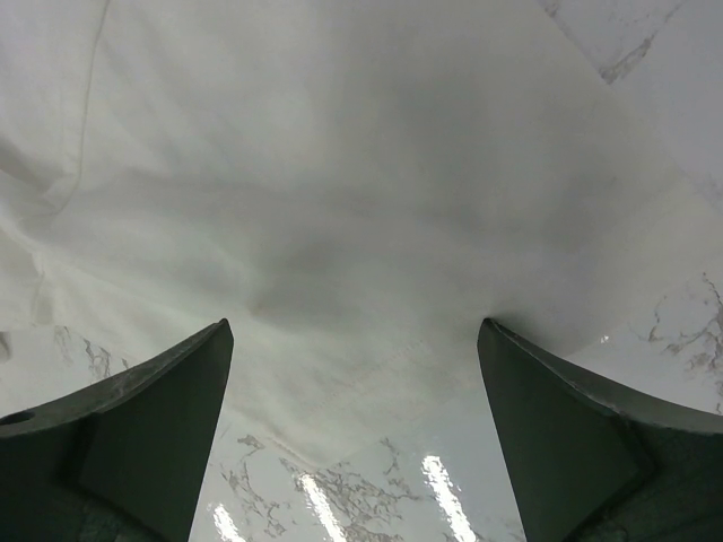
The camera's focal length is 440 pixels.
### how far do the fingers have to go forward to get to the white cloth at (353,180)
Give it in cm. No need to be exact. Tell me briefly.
The axial distance from the jaws to the white cloth at (353,180) is 4 cm.

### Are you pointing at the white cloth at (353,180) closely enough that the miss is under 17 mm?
Nope

